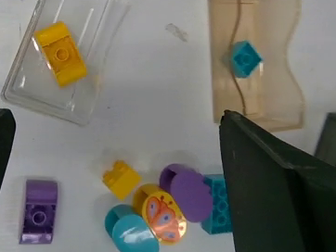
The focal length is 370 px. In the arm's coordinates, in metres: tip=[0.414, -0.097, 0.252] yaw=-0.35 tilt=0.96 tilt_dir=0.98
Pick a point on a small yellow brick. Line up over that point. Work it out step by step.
Small yellow brick: pixel (122, 179)
Spot straight below the gripper: (43, 102)
Gap right in the image ≈ 0.075 m
Gap up in the image ≈ -0.078 m
Image right, in the arm's axes = (cos(yaw), sin(yaw)) = (cos(-0.35), sin(-0.35)) = (0.939, -0.343)
Image up, in the arm's axes = (-sin(yaw), cos(yaw)) = (0.343, 0.939)
Move = gap right * image right + gap up * image up = 0.075 * (0.939, -0.343) + (-0.078) * (0.343, 0.939) = (0.044, -0.099) m
Goal = tip + move = (0.414, -0.097) + (0.044, -0.099) = (0.458, -0.196) m
Distance to move = sqrt(0.044^2 + (-0.099)^2) = 0.108 m
Already lined up (within 0.02 m)? 0.108 >= 0.02, so no
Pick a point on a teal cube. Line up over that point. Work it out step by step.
Teal cube: pixel (244, 57)
Spot straight below the gripper: (43, 102)
Gap right in the image ≈ 0.231 m
Gap up in the image ≈ 0.052 m
Image right, in the arm's axes = (cos(yaw), sin(yaw)) = (cos(-0.35), sin(-0.35)) = (0.939, -0.343)
Image up, in the arm's axes = (-sin(yaw), cos(yaw)) = (0.343, 0.939)
Move = gap right * image right + gap up * image up = 0.231 * (0.939, -0.343) + 0.052 * (0.343, 0.939) = (0.235, -0.030) m
Goal = tip + move = (0.414, -0.097) + (0.235, -0.030) = (0.649, -0.127) m
Distance to move = sqrt(0.235^2 + (-0.030)^2) = 0.237 m
Already lined up (within 0.02 m)? 0.237 >= 0.02, so no
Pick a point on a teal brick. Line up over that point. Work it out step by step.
Teal brick: pixel (216, 191)
Spot straight below the gripper: (43, 102)
Gap right in the image ≈ 0.193 m
Gap up in the image ≈ -0.103 m
Image right, in the arm's axes = (cos(yaw), sin(yaw)) = (cos(-0.35), sin(-0.35)) = (0.939, -0.343)
Image up, in the arm's axes = (-sin(yaw), cos(yaw)) = (0.343, 0.939)
Move = gap right * image right + gap up * image up = 0.193 * (0.939, -0.343) + (-0.103) * (0.343, 0.939) = (0.146, -0.163) m
Goal = tip + move = (0.414, -0.097) + (0.146, -0.163) = (0.560, -0.260) m
Distance to move = sqrt(0.146^2 + (-0.163)^2) = 0.219 m
Already lined up (within 0.02 m)? 0.219 >= 0.02, so no
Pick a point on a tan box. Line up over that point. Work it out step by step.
Tan box: pixel (272, 38)
Spot straight below the gripper: (43, 102)
Gap right in the image ≈ 0.269 m
Gap up in the image ≈ 0.077 m
Image right, in the arm's axes = (cos(yaw), sin(yaw)) = (cos(-0.35), sin(-0.35)) = (0.939, -0.343)
Image up, in the arm's axes = (-sin(yaw), cos(yaw)) = (0.343, 0.939)
Move = gap right * image right + gap up * image up = 0.269 * (0.939, -0.343) + 0.077 * (0.343, 0.939) = (0.279, -0.020) m
Goal = tip + move = (0.414, -0.097) + (0.279, -0.020) = (0.693, -0.117) m
Distance to move = sqrt(0.279^2 + (-0.020)^2) = 0.280 m
Already lined up (within 0.02 m)? 0.280 >= 0.02, so no
